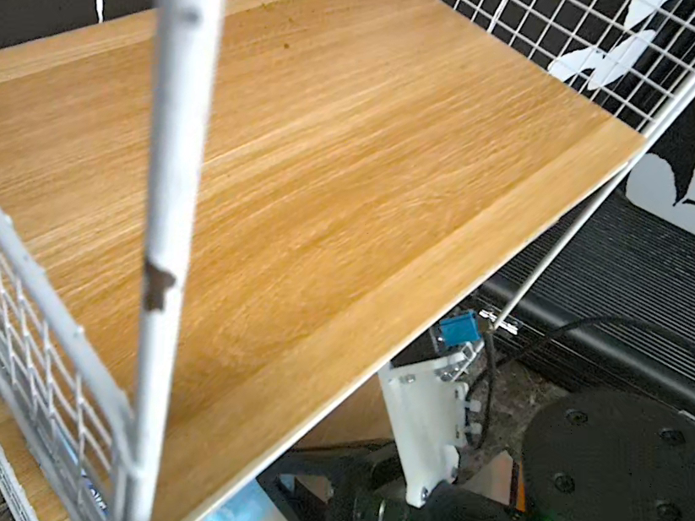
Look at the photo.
In this picture, how far from the camera is pixel (343,176) in cm?
=> 22.3
Work out how far pixel (480,264) is from the camera's viewpoint. (Unit: cm)
=> 21.6
Who's closer to the camera, pixel (395,138) or pixel (225,322)?
=> pixel (225,322)
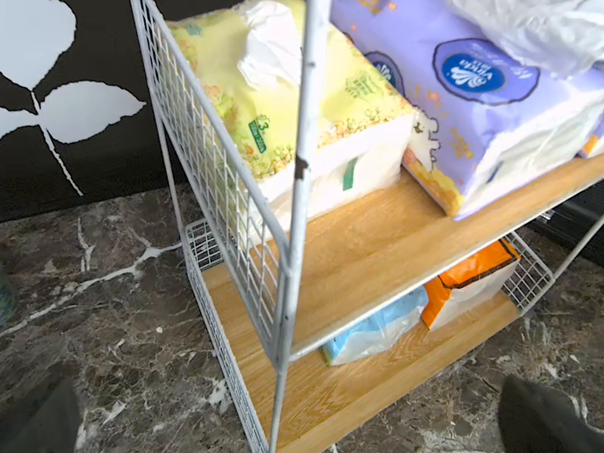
In this picture, how far from the camera is pixel (233,71) in cm?
=> 18.4
Work out how far pixel (491,187) is from the camera's viewpoint. (Unit: cm)
=> 20.0
Who's closer to the camera, pixel (11,316) or pixel (26,452)?
=> pixel (26,452)
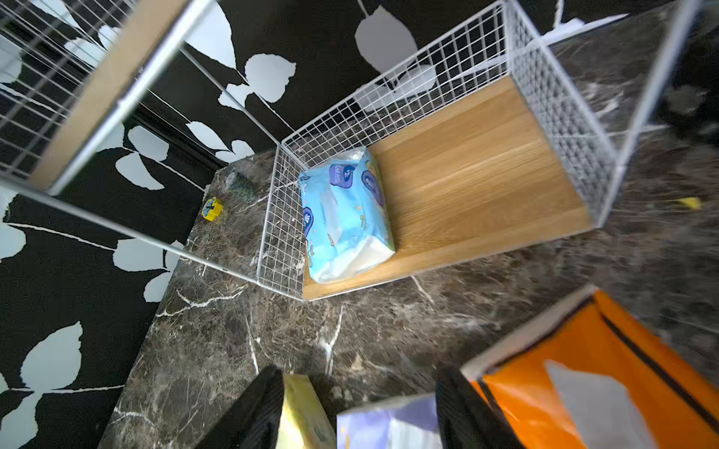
In this picture, how far from the camera is pixel (191,334) in cm?
=> 43.4
Work out how far pixel (81,246) is from the camera's viewpoint. (Unit: cm)
=> 47.4
Who's closer to the camera, pixel (272,303) or pixel (75,217)?
=> pixel (272,303)
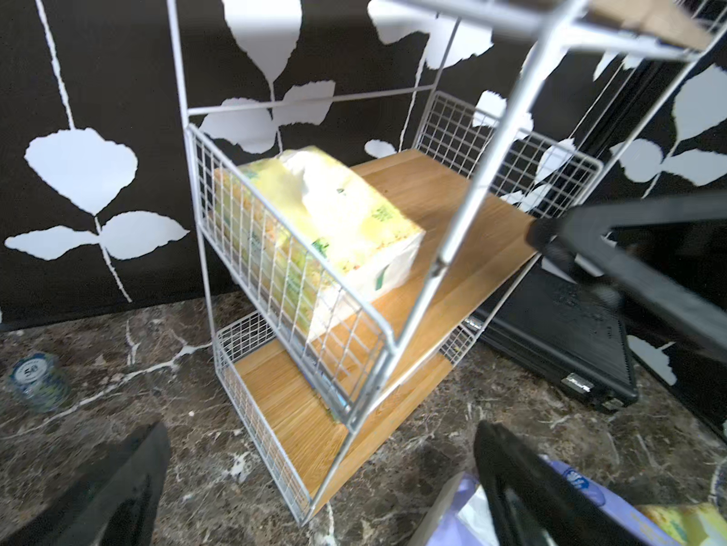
In this picture, how far from the camera is pixel (454,398) in cm?
=> 47.7
Work out how far pixel (376,137) is from the camera's viewpoint. (Unit: cm)
=> 45.4
Who's closer to the camera, pixel (17,276) or pixel (592,256)?
=> pixel (592,256)
